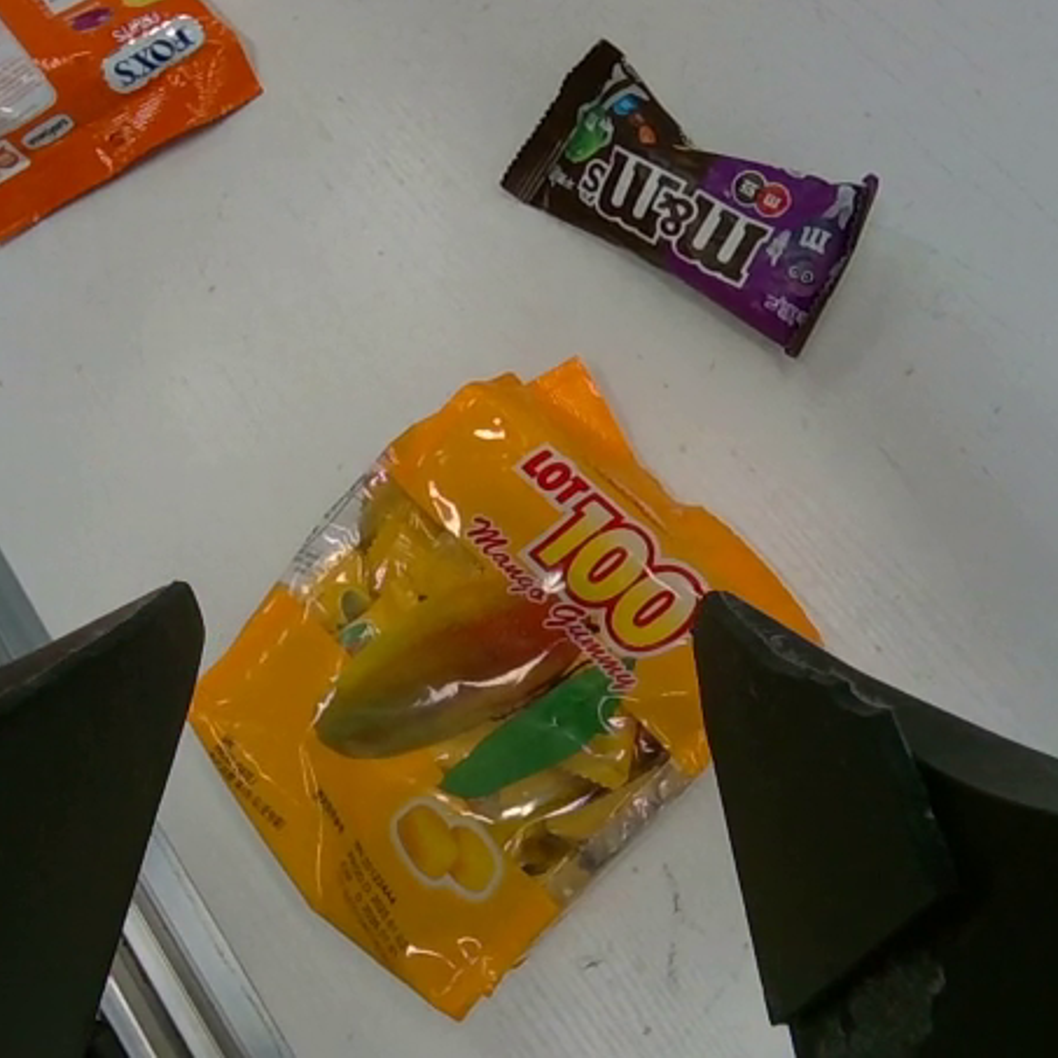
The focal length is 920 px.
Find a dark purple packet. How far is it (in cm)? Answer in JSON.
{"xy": [760, 234], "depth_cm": 30.8}
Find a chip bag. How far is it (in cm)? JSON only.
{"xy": [449, 718], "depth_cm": 26.4}
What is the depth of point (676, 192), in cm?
31.2
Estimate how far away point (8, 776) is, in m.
0.09
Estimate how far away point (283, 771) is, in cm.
27.6
